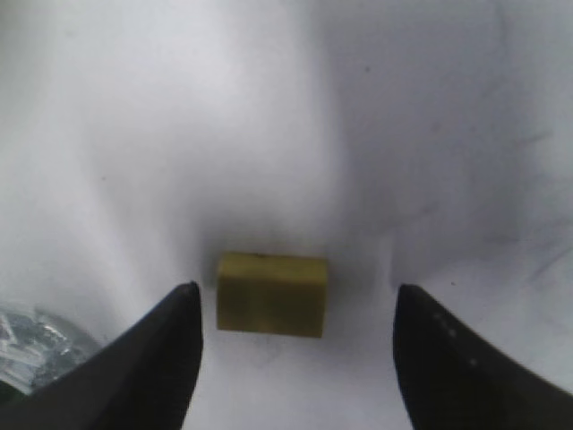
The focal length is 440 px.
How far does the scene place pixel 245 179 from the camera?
129 millimetres

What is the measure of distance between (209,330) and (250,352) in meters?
0.017

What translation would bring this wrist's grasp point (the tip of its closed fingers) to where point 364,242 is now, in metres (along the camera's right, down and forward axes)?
(0.021, -0.022, 0.016)

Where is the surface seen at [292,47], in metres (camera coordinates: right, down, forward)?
(0.001, -0.039, 0.113)

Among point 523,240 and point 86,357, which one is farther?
point 86,357

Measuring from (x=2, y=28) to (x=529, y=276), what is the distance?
0.165 m

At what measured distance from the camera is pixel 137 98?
0.396 ft

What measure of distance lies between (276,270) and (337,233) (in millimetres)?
22

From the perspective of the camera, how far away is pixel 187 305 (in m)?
0.105

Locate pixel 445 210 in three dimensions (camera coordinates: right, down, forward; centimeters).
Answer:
(4.7, 0.4, 13.0)

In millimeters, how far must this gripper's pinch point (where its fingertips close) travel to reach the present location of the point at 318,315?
13

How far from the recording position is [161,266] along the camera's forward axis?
143 mm

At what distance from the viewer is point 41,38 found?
116mm

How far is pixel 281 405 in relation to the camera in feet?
0.542

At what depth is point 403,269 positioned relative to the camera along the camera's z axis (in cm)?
13.9

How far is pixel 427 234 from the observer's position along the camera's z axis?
0.133 m

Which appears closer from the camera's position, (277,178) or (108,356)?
(108,356)

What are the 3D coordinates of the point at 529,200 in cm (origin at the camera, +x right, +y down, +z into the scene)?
(7.0, 0.1, 12.7)

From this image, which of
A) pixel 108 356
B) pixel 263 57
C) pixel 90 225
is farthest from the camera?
pixel 90 225

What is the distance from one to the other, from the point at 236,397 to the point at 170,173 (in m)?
0.090

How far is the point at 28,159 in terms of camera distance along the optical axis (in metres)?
0.129

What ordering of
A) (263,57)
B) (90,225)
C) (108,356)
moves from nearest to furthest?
1. (108,356)
2. (263,57)
3. (90,225)

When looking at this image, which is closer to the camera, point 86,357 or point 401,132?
point 401,132

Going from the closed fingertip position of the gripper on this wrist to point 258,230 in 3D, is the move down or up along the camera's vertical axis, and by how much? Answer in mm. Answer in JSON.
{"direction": "up", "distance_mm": 25}

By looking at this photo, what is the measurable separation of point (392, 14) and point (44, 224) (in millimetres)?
118

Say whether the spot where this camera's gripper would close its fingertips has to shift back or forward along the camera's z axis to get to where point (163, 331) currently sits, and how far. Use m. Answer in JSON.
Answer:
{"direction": "back", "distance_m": 0.028}

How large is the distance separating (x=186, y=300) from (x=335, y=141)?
2.27 inches
